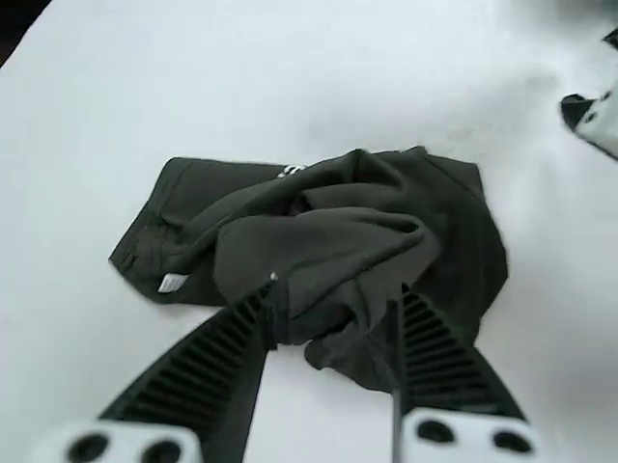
For the log: distance between pixel (x=28, y=321) and pixel (x=599, y=32)? In mm, please. Format: JSON
=> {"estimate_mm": 451}
From the camera, how far is pixel (x=506, y=287)? In mm, please. Format: JSON
=> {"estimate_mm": 269}
Depth-wise, which is further back, pixel (x=288, y=426) or pixel (x=599, y=32)? Format: JSON
=> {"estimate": "pixel (x=288, y=426)"}
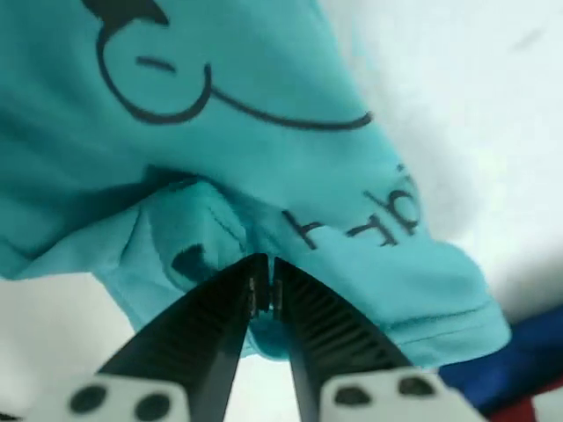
For the log: distance between pixel (x=142, y=401) and pixel (x=339, y=344)? In mm, please. Format: JSON
=> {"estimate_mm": 44}
From the camera, how far is pixel (x=142, y=401)? In mm, please. Format: JSON
=> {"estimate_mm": 71}
Depth-wise, which is further back, pixel (x=339, y=344) or pixel (x=120, y=204)? Format: JSON
=> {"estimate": "pixel (x=120, y=204)"}
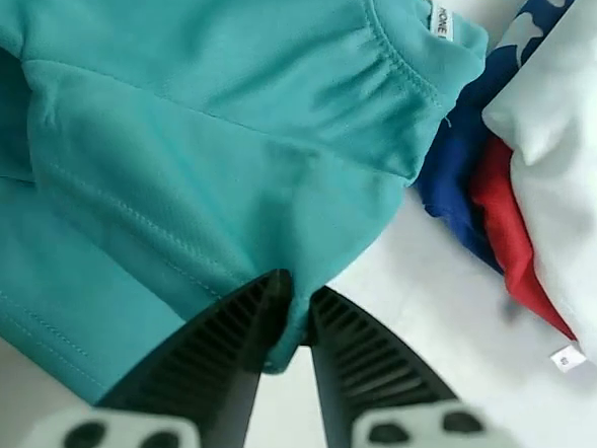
For the log: distance between pixel (x=147, y=406) and pixel (x=398, y=45)? In mm, please. Format: JSON
=> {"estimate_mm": 149}
From the camera, how far is pixel (x=371, y=15)? In mm, please. Format: JSON
=> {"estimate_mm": 171}
Depth-wise, which is further back, pixel (x=498, y=5) or pixel (x=398, y=45)? Format: JSON
=> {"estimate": "pixel (x=498, y=5)"}
